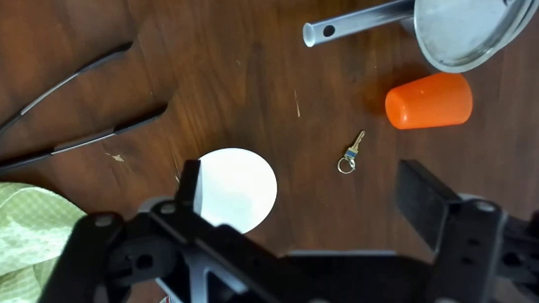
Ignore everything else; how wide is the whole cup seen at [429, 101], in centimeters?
6.7 cm
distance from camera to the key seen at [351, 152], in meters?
0.535 m
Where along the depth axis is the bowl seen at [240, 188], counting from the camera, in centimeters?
50.9 cm
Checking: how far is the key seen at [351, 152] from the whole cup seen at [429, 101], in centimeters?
12.7 cm
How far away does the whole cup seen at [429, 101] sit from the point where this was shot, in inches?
18.3 in
